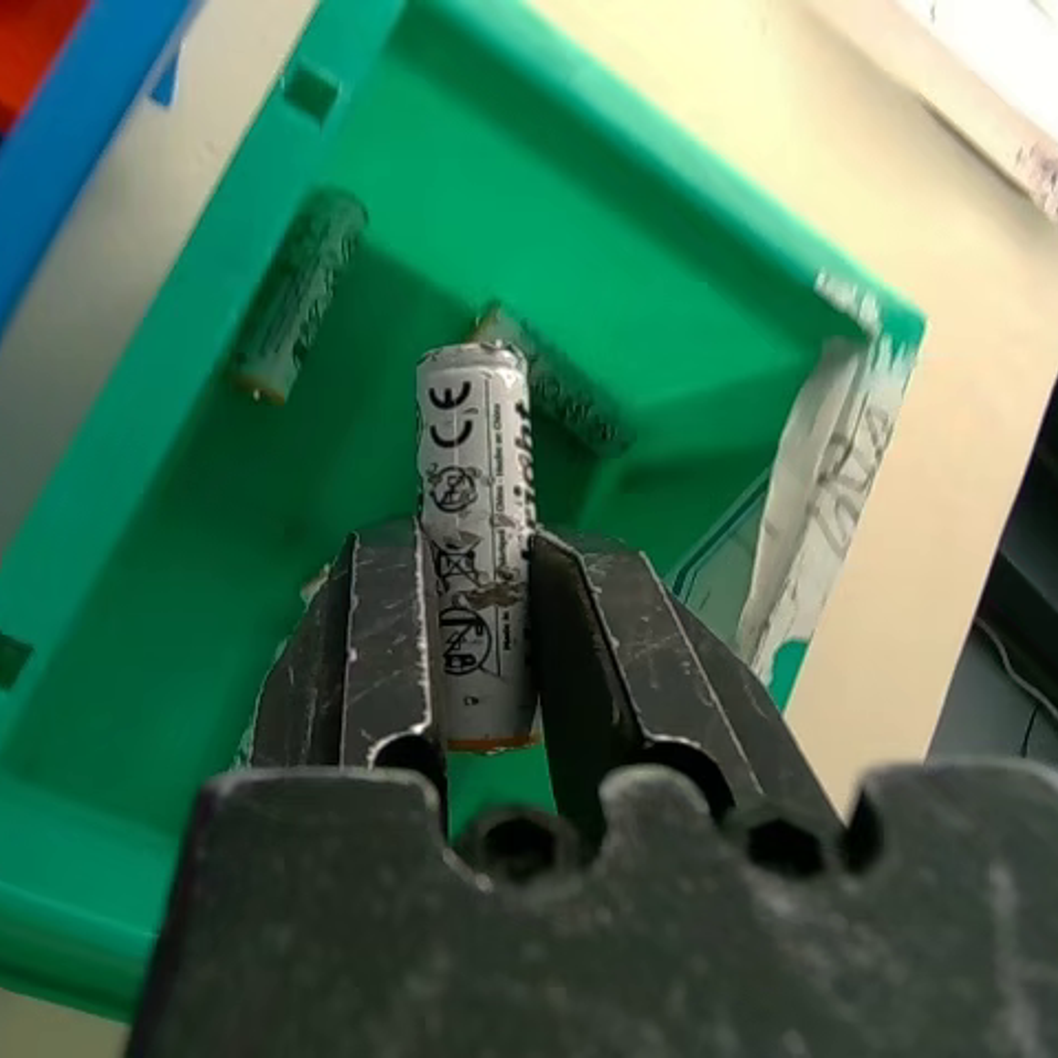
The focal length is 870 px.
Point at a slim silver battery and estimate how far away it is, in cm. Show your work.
Location: (472, 386)
Endpoints: (470, 344), (487, 749)
Span in pixels = sqrt((487 - 470)^2 + (749 - 344)^2) = 405 px
Physical span: about 5.0 cm
Distance from the camera = focal length * physical span / span in pixels = 870 * 5.0 / 405 = 10.7 cm
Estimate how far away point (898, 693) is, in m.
0.249
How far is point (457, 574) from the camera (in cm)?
10.4
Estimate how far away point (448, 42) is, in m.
0.129
